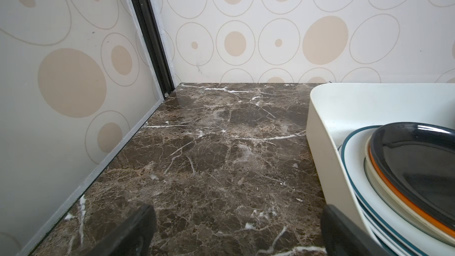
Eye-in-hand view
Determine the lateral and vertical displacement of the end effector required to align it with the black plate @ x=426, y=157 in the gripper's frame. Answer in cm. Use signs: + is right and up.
(+22.3, -3.9)
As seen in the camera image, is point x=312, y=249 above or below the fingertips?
below
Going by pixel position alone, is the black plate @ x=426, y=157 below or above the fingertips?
above
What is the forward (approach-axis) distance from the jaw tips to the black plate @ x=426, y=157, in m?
0.093
